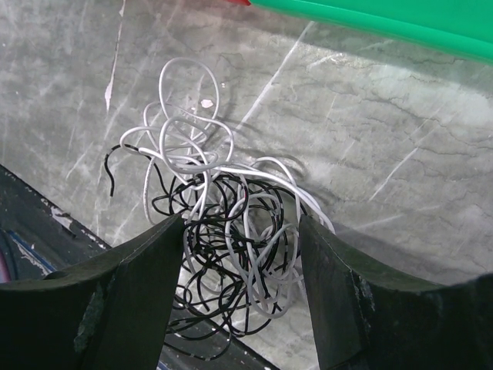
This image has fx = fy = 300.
* **the green plastic bin at 452,26 side-to-side offset (cm; positive means right):** 6.6
* **axial distance tip to the green plastic bin at 452,26 (cm):** 1.4
